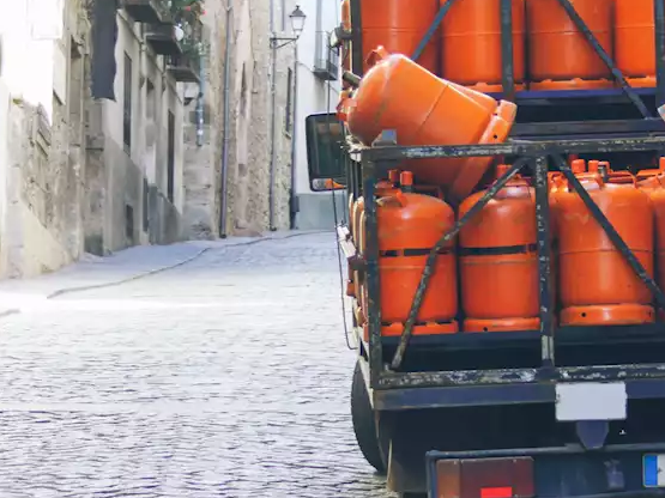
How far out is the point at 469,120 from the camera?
6205 mm

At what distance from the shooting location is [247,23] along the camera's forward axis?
4643 centimetres

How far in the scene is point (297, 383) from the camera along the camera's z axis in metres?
11.6

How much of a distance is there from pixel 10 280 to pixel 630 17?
54.8ft

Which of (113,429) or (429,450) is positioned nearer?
(429,450)

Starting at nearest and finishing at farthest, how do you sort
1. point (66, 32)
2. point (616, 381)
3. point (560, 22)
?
point (616, 381), point (560, 22), point (66, 32)

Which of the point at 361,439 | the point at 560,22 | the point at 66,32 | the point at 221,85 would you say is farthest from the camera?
the point at 221,85

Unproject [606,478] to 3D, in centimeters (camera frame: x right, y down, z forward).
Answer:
(90, 76, 582)

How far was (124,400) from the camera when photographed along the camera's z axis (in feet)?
35.5

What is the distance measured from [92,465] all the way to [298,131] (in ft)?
168

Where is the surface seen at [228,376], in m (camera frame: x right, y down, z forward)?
(-0.69, 0.85, 11.88)

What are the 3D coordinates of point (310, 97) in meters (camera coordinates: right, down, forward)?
(-0.71, -5.05, 59.40)

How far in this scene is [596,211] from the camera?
5850mm

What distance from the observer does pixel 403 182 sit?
236 inches

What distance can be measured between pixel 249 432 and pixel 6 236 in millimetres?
13885

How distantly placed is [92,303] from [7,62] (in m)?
6.00

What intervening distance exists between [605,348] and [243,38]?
40296 millimetres

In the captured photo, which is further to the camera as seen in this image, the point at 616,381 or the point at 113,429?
the point at 113,429

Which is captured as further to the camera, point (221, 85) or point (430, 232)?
point (221, 85)

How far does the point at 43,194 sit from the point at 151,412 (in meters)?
15.5

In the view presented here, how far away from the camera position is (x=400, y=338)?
5.89 meters

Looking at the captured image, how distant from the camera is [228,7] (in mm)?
42851

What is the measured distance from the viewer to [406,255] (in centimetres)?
592
